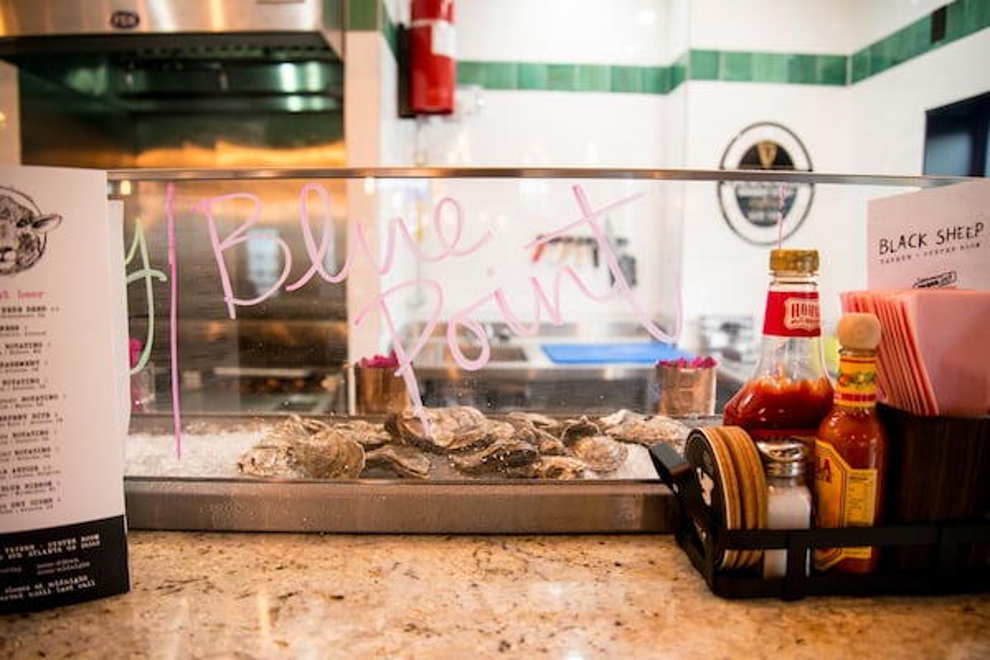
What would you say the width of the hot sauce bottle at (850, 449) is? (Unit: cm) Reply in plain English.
Somewhere near 5.0 centimeters.
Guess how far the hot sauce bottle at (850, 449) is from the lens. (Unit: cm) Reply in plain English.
60.3 centimeters, roughly.
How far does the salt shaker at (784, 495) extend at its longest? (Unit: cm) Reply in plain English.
That's around 9.8 centimeters.
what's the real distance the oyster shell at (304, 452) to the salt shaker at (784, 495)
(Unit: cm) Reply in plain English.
39.4 centimeters or so.
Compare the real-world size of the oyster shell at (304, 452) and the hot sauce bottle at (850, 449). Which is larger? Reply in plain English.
Looks like the hot sauce bottle.
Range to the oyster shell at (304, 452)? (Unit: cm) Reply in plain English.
Somewhere near 73.6 centimeters.
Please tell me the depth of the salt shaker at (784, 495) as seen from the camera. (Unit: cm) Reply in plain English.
Roughly 61.0 centimeters from the viewpoint.
